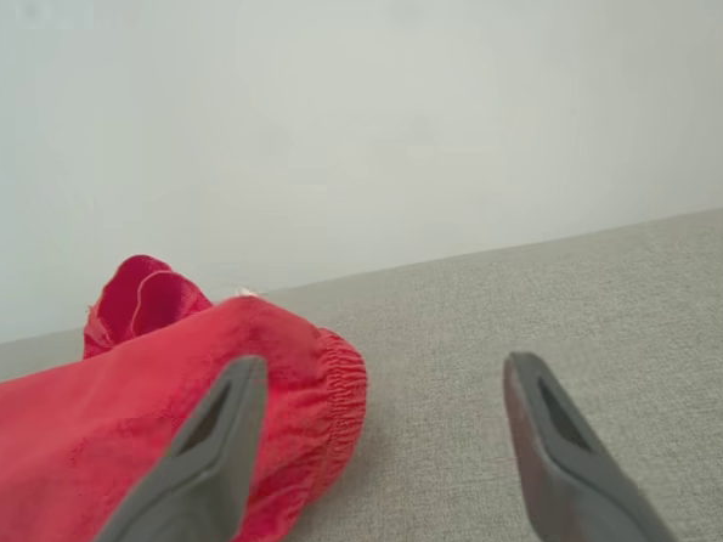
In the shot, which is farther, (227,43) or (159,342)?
(227,43)

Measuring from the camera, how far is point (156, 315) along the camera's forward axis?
0.913 ft

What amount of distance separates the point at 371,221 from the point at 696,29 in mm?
351

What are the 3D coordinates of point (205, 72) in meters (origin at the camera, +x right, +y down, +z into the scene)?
(-0.145, -0.186, 0.611)

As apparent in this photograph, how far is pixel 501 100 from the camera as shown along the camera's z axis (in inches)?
23.27

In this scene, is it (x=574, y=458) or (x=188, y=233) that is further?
(x=188, y=233)

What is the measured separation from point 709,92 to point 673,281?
316 millimetres

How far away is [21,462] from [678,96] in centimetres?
60.2

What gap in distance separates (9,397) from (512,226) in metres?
0.500

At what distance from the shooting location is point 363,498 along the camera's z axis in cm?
23.7

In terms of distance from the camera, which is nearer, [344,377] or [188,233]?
[344,377]

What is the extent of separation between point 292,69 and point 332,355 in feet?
1.457

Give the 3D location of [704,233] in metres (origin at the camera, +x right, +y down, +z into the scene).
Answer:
(0.239, -0.027, 0.405)

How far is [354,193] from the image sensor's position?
0.639 m

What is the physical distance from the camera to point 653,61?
1.848ft

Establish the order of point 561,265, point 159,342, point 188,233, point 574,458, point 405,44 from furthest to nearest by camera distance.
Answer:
point 188,233 → point 405,44 → point 561,265 → point 159,342 → point 574,458

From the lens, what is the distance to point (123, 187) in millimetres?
661

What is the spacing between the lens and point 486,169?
61.5 centimetres

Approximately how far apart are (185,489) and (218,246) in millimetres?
612

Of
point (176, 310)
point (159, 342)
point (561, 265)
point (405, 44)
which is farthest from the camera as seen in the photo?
point (405, 44)

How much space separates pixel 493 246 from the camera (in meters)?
0.642

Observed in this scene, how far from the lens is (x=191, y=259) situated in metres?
0.682

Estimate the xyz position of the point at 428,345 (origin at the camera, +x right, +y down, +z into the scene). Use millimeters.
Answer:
(39, 42, 337)
